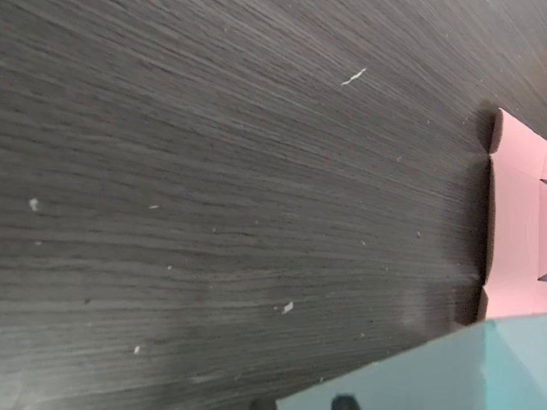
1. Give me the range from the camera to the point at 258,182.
~18.5 cm
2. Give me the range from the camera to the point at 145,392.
~15.9 cm
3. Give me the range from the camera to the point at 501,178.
~35.3 cm
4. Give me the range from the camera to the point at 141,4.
~14.5 cm
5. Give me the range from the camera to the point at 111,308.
~14.8 cm
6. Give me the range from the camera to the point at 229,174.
~17.5 cm
